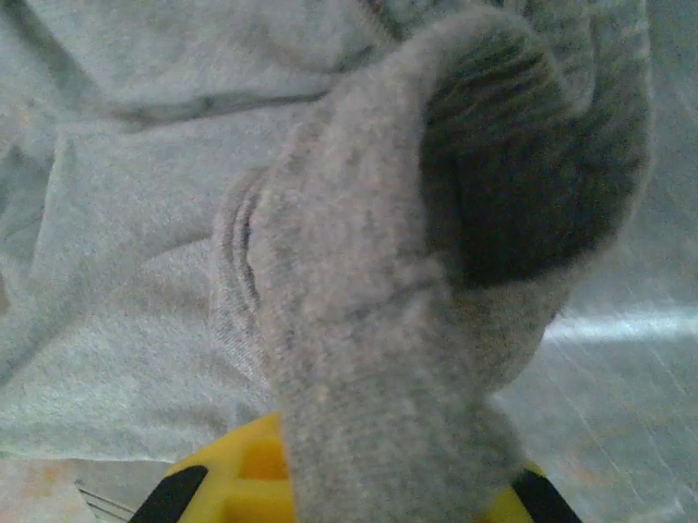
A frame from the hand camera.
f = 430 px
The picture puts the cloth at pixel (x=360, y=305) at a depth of seven centimetres.
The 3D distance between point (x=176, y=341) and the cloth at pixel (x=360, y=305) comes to eighteen centimetres.
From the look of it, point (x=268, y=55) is seventeen centimetres from the camera.
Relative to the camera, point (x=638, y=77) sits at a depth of eleven centimetres.
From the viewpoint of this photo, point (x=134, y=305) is twenty-three centimetres away.
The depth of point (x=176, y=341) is twenty-three centimetres.
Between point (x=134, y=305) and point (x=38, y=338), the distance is nine centimetres.
